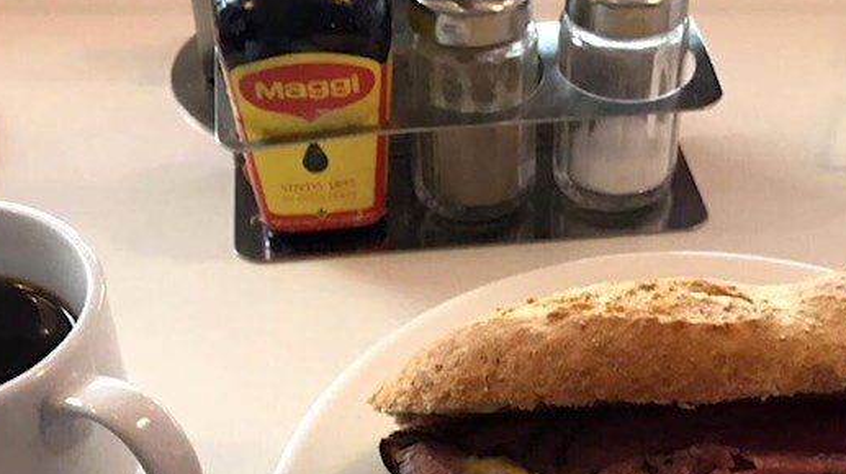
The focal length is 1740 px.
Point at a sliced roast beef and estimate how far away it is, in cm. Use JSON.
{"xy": [693, 443], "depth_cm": 42.4}
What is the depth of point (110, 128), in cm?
59.7
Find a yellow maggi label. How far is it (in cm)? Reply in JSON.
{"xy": [319, 162], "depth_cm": 51.5}
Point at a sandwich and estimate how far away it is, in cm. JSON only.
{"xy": [745, 450], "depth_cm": 42.3}
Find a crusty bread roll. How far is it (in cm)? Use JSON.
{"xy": [712, 371], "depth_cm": 40.4}
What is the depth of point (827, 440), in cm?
42.7
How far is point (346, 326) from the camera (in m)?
0.509
